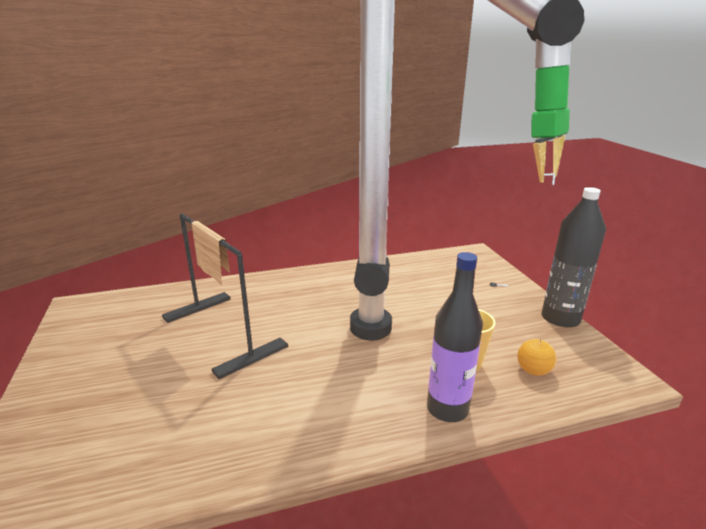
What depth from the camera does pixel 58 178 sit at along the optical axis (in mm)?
2661

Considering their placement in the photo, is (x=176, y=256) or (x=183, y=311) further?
(x=176, y=256)

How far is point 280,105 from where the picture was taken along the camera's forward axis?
11.980ft

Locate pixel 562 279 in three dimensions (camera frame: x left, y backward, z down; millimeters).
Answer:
(-458, -1028, 32)

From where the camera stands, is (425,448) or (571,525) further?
(571,525)

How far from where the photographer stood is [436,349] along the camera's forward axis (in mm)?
769

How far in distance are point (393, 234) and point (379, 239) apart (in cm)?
244.3

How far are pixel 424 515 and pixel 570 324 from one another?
783 mm

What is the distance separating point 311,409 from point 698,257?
3222mm

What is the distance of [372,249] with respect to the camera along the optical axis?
0.938m

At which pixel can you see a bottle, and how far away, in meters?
(455,346), 0.740 meters

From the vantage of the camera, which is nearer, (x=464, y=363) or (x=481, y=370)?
(x=464, y=363)

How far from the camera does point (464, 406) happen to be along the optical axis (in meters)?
0.802

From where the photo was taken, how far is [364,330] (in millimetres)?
1006

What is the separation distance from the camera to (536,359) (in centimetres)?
88.8

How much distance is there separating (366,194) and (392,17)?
0.300m

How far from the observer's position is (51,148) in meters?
2.589

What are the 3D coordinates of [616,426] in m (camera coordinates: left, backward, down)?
(-0.989, -1.765, 0.608)
